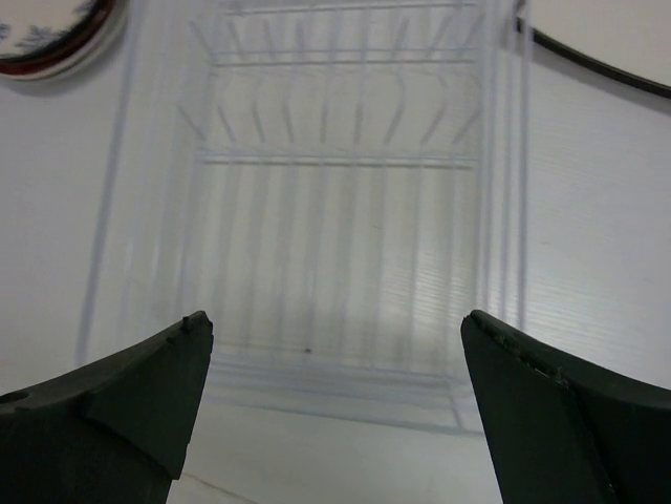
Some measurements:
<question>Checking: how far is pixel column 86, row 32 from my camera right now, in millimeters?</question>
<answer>I'd estimate 423 mm.</answer>
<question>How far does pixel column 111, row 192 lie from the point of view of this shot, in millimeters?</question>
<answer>435 mm.</answer>
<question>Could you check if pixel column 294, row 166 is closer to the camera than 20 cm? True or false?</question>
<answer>False.</answer>
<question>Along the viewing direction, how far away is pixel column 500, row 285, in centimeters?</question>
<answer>About 35.8 cm.</answer>
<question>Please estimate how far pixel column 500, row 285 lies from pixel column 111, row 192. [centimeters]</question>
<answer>It's about 40.1 cm.</answer>
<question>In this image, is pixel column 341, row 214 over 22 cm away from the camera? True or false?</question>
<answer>True.</answer>
